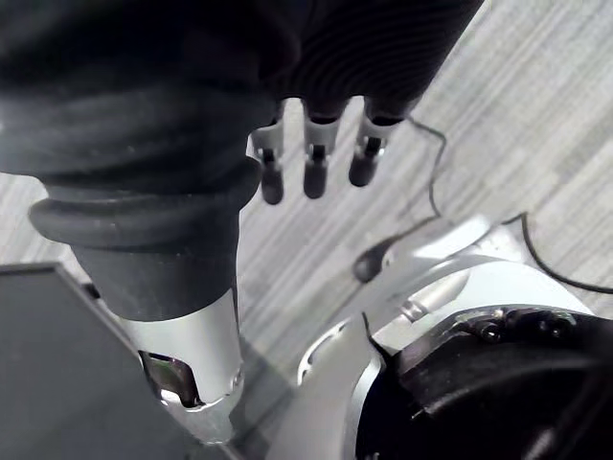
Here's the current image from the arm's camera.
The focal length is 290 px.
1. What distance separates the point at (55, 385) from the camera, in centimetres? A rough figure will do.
32
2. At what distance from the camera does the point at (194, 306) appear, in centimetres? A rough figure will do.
7
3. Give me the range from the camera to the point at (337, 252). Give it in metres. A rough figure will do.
0.55
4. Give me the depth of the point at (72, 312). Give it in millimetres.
418
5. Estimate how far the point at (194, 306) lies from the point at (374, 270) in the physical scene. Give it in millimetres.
467
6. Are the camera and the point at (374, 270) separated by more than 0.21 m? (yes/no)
yes
